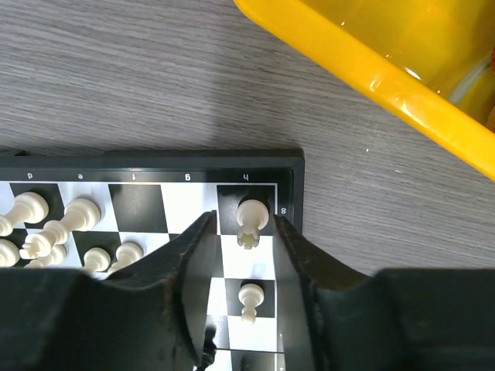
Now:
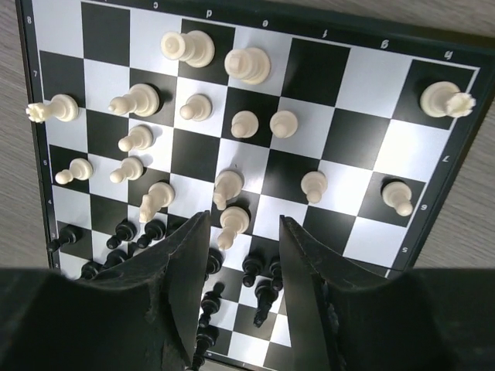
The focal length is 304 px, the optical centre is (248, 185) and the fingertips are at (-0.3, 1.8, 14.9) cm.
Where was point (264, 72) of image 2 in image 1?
[96, 214]
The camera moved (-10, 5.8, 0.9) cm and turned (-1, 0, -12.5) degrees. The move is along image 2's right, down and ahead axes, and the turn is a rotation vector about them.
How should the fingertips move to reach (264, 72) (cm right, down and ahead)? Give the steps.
Match in image 1: (96, 214)
Lens distortion: small
Corrected for the turn = (96, 214) rotated by (1, 0, 12.5) degrees = (94, 175)
Shift in x = 94 - 264 = -170 px
Pixels from centre = 94 - 248 = -154 px
Depth = (focal length · move right - pixels from centre · move ahead) / shift = (304 · (-10) - (-154) · 0.9) / (-170) = (-3040 - (-138.6)) / (-170) = -2901.4 / (-170) = 17.1 cm
Right of the camera = (x - centre x) · depth / focal length = (264 - 248) · 17.1 / 304 = 0.9 cm
Down from the camera = (y - centre y) · depth / focal length = (72 - 185) · 17.1 / 304 = -6.4 cm
From the fingertips = (right, down, depth) - fingertips = (0.9, -6.4, 17.1) - (-0.3, 1.8, 14.9) = (1.2, -8.2, 2.2) cm
Would closing now pinch that exact spot? no
